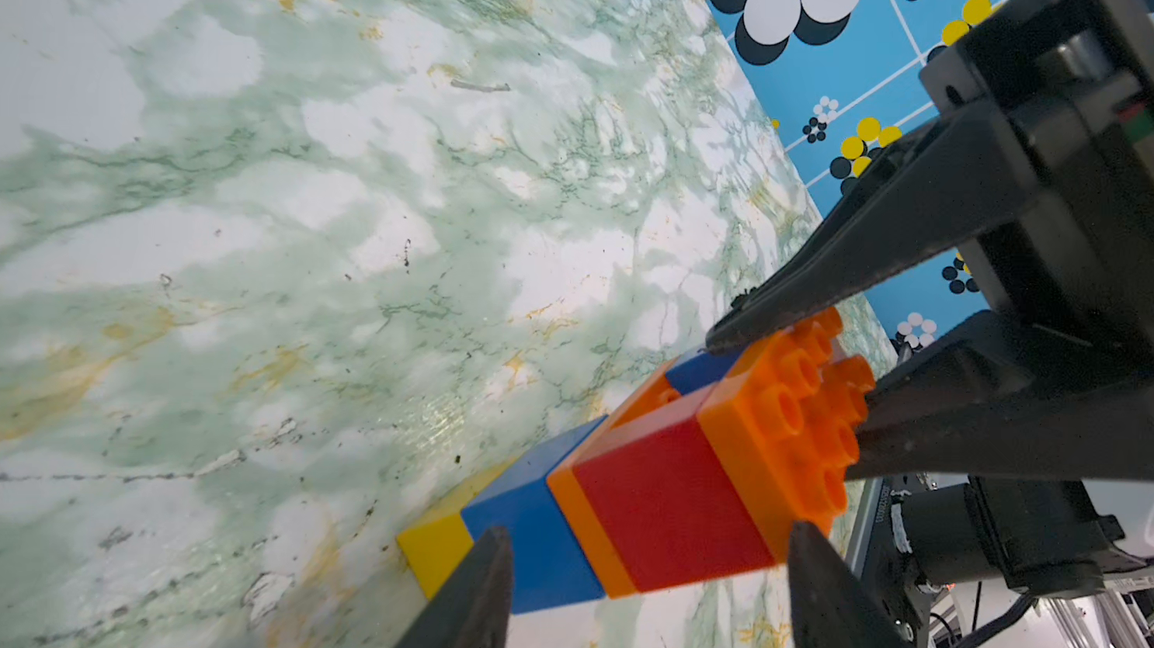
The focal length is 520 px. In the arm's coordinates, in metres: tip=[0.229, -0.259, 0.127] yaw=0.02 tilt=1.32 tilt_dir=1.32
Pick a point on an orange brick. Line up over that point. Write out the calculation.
Orange brick: pixel (783, 411)
Going straight down, the gripper lands at: (366, 628)
Error right in the image ≈ 0.017 m
Error up in the image ≈ 0.024 m
Image right, in the arm's axes = (cos(yaw), sin(yaw)) = (cos(0.02), sin(0.02)) = (1.000, 0.020)
Image up, in the arm's axes = (-sin(yaw), cos(yaw)) = (-0.020, 1.000)
Move = error right × image right + error up × image up = 0.017 × (1.000, 0.020) + 0.024 × (-0.020, 1.000) = (0.017, 0.024) m
Goal = tip + move = (0.229, -0.259) + (0.017, 0.024) = (0.246, -0.235) m
Distance to move = √(0.017² + 0.024²) = 0.029 m
Already lined up (within 0.02 m)? 0.029 ≥ 0.02, so no
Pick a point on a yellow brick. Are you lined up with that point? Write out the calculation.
Yellow brick: pixel (437, 541)
Going straight down, the gripper lands at: (366, 628)
Error right in the image ≈ 0.005 m
Error up in the image ≈ 0.019 m
Image right, in the arm's axes = (cos(yaw), sin(yaw)) = (cos(0.02), sin(0.02)) = (1.000, 0.020)
Image up, in the arm's axes = (-sin(yaw), cos(yaw)) = (-0.020, 1.000)
Move = error right × image right + error up × image up = 0.005 × (1.000, 0.020) + 0.019 × (-0.020, 1.000) = (0.005, 0.019) m
Goal = tip + move = (0.229, -0.259) + (0.005, 0.019) = (0.234, -0.240) m
Distance to move = √(0.005² + 0.019²) = 0.01965 m
Lined up (within 0.02 m)? 0.01965 < 0.02, so yes
